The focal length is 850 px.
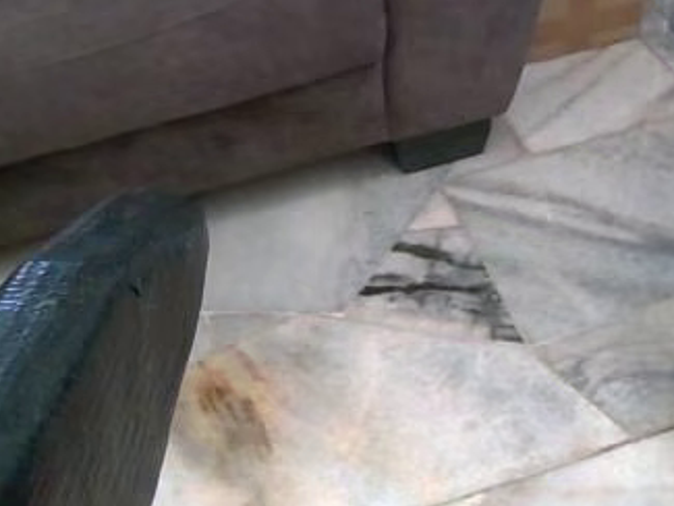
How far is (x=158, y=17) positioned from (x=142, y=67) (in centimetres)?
5.6

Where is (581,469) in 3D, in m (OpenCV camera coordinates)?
(0.246, 0.217, 0.841)

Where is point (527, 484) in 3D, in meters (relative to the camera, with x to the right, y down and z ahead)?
(0.191, 0.229, 0.841)

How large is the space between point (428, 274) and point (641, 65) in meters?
0.51

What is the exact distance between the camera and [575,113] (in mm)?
1172

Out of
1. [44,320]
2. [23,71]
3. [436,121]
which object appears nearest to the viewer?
[44,320]

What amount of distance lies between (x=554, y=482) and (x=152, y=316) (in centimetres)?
81.8

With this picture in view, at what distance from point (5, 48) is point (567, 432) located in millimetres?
678

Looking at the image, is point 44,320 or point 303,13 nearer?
point 44,320

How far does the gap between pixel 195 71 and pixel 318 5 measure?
0.475 feet

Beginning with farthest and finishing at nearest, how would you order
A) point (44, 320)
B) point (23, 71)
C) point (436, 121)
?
point (436, 121)
point (23, 71)
point (44, 320)

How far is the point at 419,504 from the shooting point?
84.5cm

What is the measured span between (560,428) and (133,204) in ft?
2.76

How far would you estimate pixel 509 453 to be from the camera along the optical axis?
0.86m

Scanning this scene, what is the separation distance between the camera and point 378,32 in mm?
919

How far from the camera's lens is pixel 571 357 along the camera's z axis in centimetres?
92.5

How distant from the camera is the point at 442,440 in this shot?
2.908 ft

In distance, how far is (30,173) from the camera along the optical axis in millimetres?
951

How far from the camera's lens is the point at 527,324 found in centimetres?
96.1

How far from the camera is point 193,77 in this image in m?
0.88

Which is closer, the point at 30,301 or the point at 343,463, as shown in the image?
the point at 30,301

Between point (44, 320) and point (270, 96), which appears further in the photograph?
point (270, 96)

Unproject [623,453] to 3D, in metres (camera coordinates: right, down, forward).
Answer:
(0.291, 0.203, 0.845)
